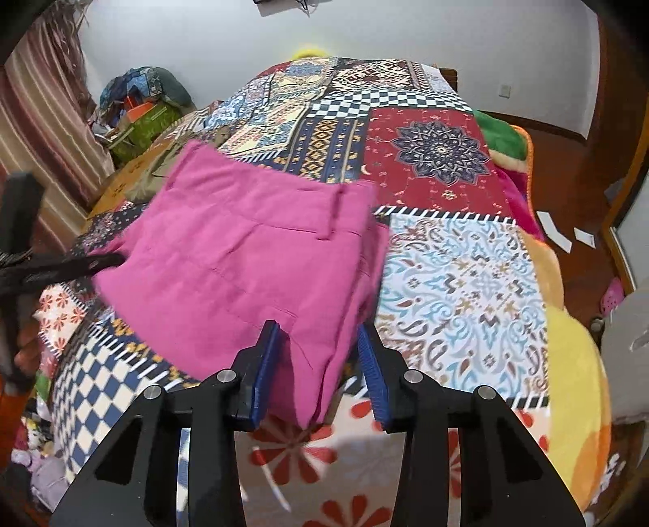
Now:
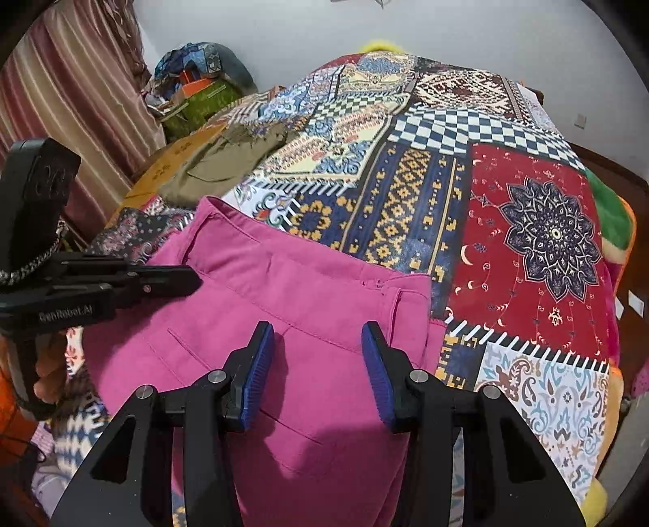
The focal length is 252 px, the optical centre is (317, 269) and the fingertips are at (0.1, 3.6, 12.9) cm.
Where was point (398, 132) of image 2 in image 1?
[315, 111]
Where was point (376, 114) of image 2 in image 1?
[298, 103]
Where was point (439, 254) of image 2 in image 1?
[346, 172]
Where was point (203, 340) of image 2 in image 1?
[190, 241]
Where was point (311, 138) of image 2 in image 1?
[251, 127]
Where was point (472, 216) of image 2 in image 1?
[368, 149]
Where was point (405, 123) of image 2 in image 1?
[319, 105]
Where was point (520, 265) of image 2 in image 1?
[410, 170]
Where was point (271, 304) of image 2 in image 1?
[245, 209]
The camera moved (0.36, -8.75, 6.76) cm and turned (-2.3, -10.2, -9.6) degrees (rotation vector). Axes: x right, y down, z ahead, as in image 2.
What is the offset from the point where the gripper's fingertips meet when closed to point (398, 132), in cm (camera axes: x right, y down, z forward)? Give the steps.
Match in image 1: (315, 111)
Lens distortion: too large to triangulate
Depth by eye ≈ 23.1 cm
Right of the camera ≈ 8.7 cm
Down from the camera ≈ -14.7 cm
From the fingertips = (right, down, depth) − fingertips = (8.7, -14.7, 23.1) − (0.1, 3.6, 12.9) = (8.6, -18.3, 10.2) cm
Between the fingers? no
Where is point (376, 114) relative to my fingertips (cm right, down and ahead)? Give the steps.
Match in image 1: (298, 103)
Lens distortion: too large to triangulate
Depth by eye ≈ 24.4 cm
Right of the camera ≈ 6.8 cm
Down from the camera ≈ -17.7 cm
From the fingertips = (right, down, depth) − fingertips = (6.8, -17.7, 24.4) − (0.1, 3.6, 12.9) = (6.7, -21.3, 11.5) cm
Between the fingers? no
